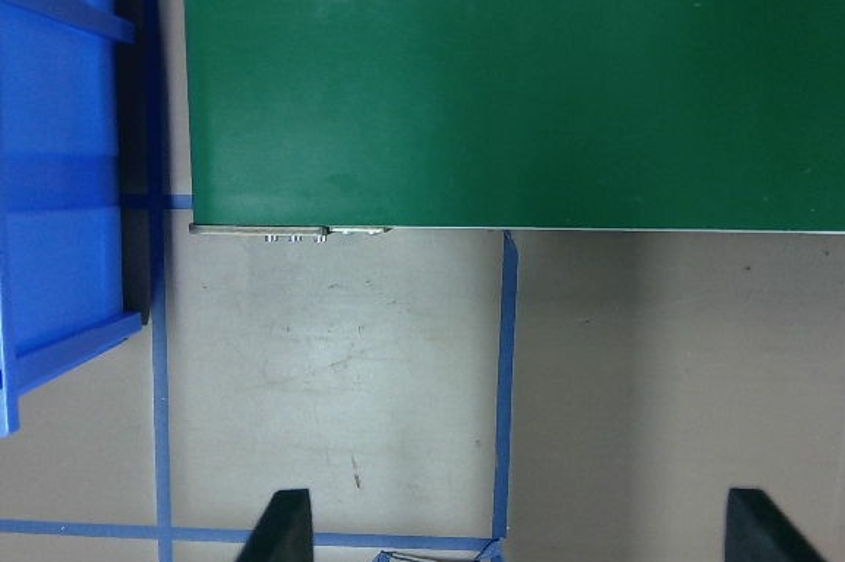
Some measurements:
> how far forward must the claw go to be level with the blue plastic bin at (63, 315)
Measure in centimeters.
22.8 centimeters more.
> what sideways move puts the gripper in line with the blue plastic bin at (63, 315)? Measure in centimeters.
Should be 24.9 centimeters to the left.
